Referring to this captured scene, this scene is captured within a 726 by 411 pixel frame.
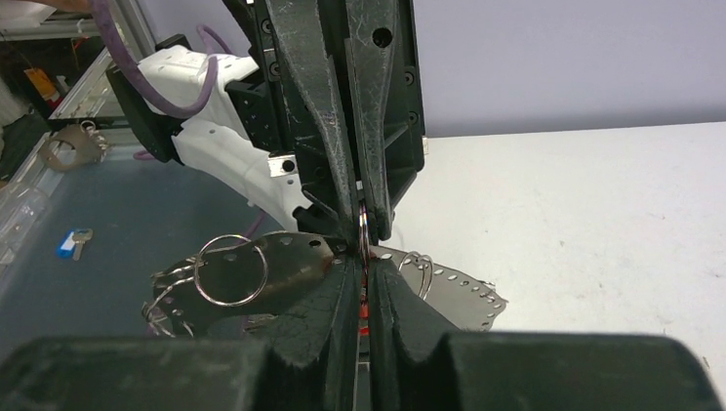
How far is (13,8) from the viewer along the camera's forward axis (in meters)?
1.045

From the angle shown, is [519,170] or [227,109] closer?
[227,109]

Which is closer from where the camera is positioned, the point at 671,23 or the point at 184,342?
the point at 184,342

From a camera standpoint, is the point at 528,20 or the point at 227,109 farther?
the point at 528,20

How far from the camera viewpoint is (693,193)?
1.937 ft

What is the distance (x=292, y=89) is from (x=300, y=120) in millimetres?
14

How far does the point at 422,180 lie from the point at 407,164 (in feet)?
1.470

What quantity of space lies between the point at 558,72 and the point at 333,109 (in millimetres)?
603

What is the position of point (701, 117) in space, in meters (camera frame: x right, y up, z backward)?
(0.582, 0.151, -0.710)

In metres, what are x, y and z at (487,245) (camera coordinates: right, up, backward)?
(0.165, -0.053, -0.556)

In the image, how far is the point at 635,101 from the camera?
0.683m

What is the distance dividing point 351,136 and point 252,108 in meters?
0.193

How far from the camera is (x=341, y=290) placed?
0.356 ft

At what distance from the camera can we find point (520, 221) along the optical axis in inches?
22.80

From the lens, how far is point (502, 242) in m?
0.558

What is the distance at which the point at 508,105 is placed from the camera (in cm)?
68.7

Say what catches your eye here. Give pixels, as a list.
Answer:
- keyring (231, 270)
- red-tagged key (363, 312)

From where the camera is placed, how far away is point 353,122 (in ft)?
0.527
